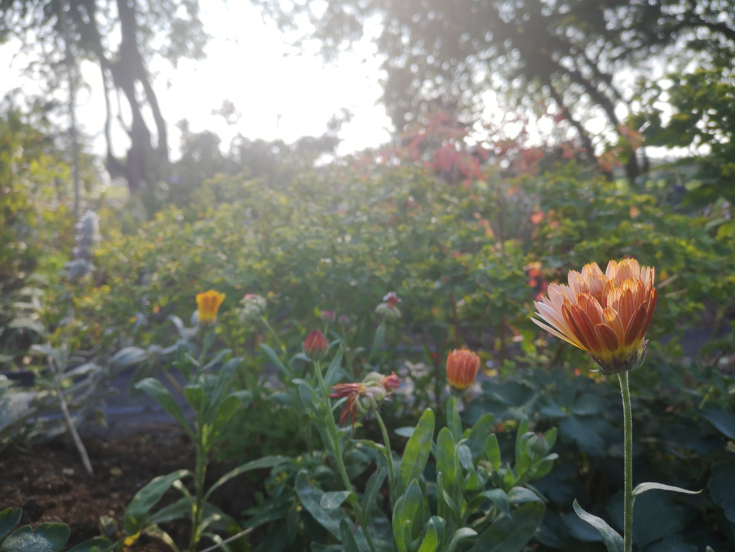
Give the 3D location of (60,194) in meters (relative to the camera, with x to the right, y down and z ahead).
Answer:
(-2.74, -0.73, 3.96)

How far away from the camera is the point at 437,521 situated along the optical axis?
2.51ft

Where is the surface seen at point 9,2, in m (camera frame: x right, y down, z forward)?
(-4.57, -3.48, 5.67)

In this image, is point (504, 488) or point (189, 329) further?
point (189, 329)

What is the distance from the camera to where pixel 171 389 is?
264cm

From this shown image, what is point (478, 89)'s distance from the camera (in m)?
5.84

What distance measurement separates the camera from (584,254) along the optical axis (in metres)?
1.46

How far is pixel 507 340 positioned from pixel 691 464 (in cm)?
83

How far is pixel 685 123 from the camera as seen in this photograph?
5.09 feet

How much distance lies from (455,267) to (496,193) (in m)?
0.67

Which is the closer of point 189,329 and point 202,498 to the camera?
point 202,498

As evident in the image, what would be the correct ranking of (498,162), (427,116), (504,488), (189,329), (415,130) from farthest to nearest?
(427,116)
(415,130)
(498,162)
(189,329)
(504,488)

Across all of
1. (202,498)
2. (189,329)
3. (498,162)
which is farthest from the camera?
(498,162)

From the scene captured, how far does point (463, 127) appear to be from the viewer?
8.98ft

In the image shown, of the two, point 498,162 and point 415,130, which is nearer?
point 498,162

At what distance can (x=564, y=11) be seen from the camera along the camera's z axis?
4.89m

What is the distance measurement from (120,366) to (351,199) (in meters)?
1.09

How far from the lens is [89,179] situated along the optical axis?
418 cm

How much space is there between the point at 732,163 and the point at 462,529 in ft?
4.88

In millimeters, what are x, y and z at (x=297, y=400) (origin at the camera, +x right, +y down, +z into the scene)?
(-177, 315, 1123)

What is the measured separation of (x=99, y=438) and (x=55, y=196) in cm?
265

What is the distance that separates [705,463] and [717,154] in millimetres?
1046

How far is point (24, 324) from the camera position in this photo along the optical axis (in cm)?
173
